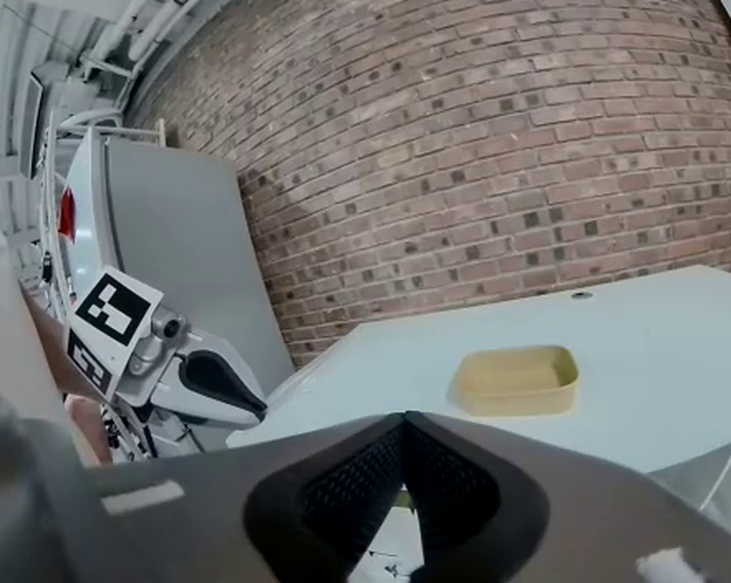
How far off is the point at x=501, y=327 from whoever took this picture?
21.4 inches.
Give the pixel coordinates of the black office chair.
I can't see the black office chair here.
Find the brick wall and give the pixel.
x=511, y=120
